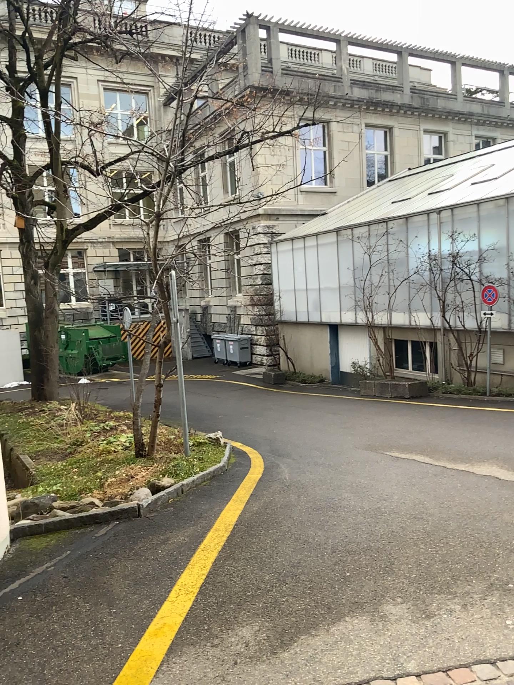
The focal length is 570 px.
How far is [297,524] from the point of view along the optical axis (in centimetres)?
420

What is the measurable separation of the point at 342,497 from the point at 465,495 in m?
1.01

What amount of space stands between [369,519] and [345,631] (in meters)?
1.60

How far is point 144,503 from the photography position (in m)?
4.69

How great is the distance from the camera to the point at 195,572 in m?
3.35

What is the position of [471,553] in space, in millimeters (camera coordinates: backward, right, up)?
(-3531, 1334, -1357)

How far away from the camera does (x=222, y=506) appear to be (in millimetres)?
4621

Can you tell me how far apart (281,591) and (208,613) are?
1.42ft

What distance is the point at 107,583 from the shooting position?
10.8 ft

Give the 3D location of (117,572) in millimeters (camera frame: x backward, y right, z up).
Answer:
(-3422, -829, -1428)

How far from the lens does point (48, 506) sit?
4520 millimetres

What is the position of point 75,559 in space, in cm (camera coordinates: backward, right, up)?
(-364, -116, -144)

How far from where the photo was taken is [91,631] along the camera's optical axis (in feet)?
9.12

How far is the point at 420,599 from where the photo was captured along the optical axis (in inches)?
116

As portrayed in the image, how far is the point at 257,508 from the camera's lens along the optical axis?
4648 mm
